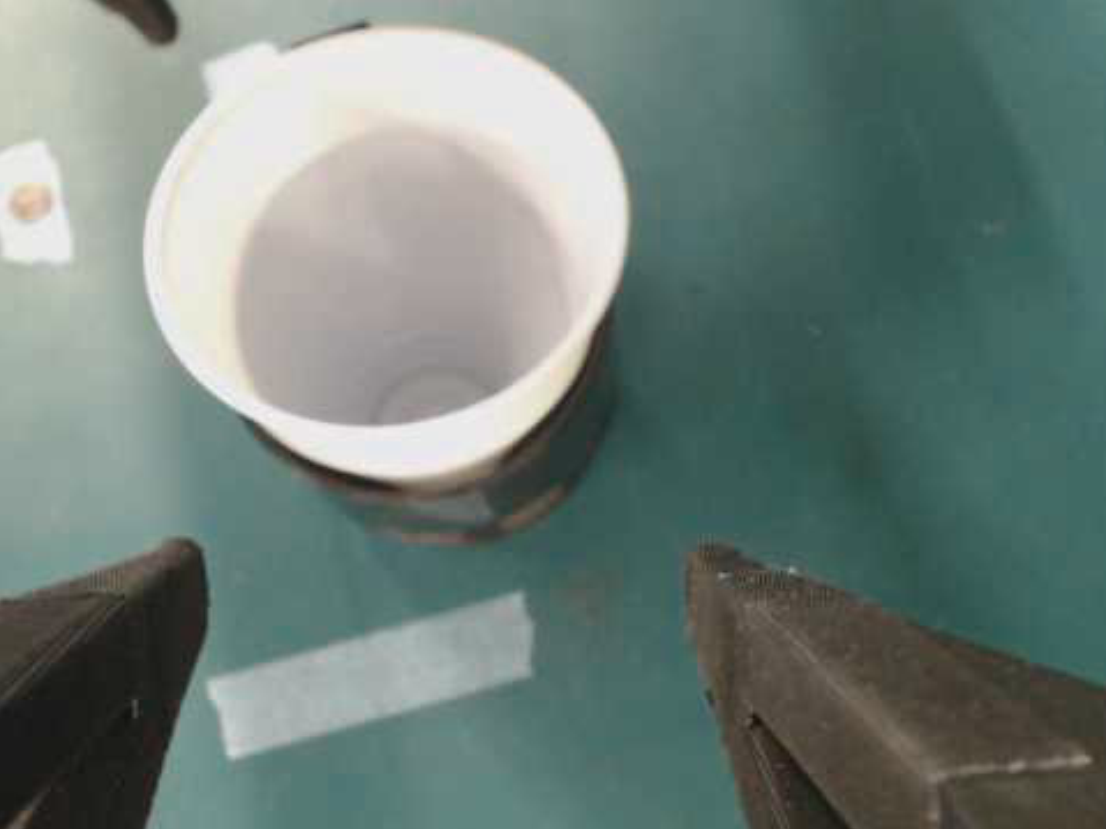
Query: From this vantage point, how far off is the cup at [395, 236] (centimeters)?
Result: 28.9 cm.
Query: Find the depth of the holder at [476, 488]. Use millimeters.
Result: 263 mm.
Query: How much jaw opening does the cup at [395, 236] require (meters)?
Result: 0.076 m.
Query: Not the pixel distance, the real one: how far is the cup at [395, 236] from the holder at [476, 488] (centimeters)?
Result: 5.8 cm.
